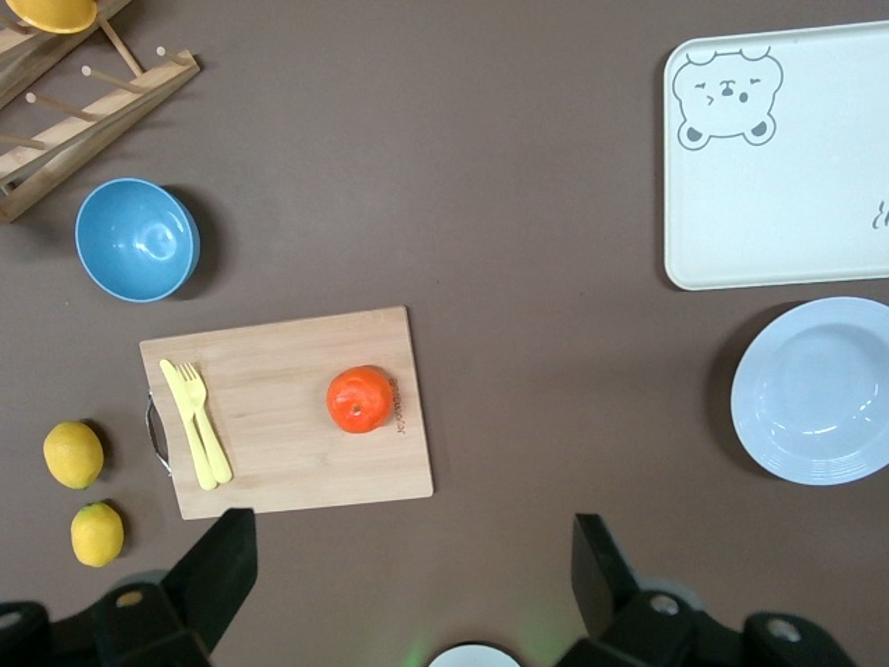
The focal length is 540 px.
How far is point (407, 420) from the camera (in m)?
0.65
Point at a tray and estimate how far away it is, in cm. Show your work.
Position in the image: (775, 118)
Opposite edges: (775, 32), (778, 283)
Size in the image = sqrt((778 - 775)^2 + (283 - 32)^2) = 251 px
Actual size ≈ 26.9 cm
Distance from the camera = focal length * actual size / size in the image = 540 * 26.9 / 251 = 57.9 cm
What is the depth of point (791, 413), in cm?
63.5
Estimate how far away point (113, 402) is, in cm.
68.1
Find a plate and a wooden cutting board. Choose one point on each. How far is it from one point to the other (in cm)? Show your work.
Plate: pixel (810, 389), depth ≈ 63.1 cm
Wooden cutting board: pixel (267, 374), depth ≈ 65.1 cm
Gap in the image plane ≈ 64.7 cm
Depth gap = 65.1 - 63.1 = 2.0 cm
Total distance = sqrt(gap in the image plane^2 + depth gap^2) = sqrt(64.7^2 + 2.0^2) = 64.7 cm
